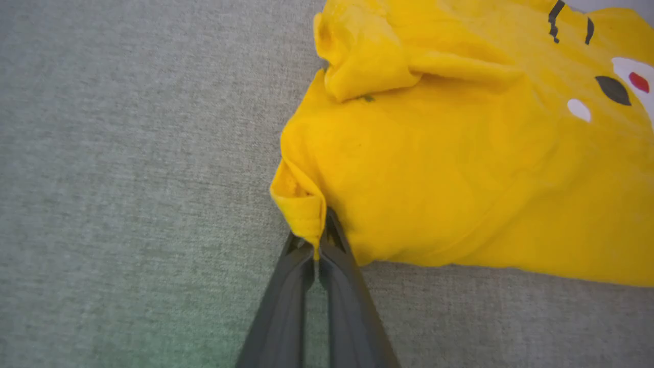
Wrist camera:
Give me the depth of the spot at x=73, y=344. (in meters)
0.080 meters
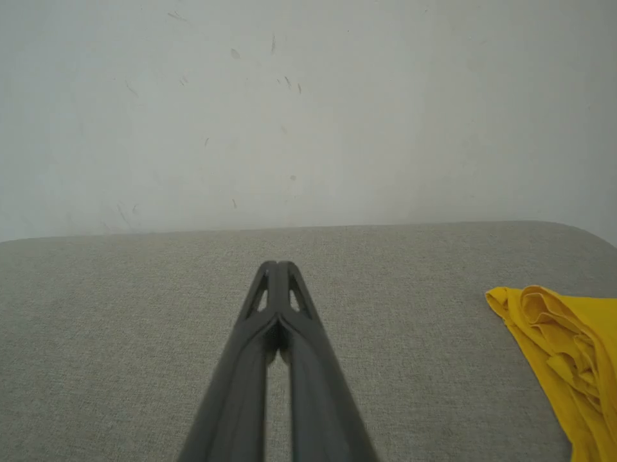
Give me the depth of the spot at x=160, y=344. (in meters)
0.281 meters
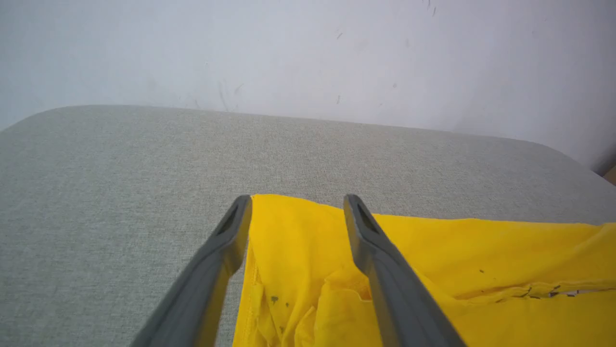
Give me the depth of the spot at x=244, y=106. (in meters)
0.553 meters
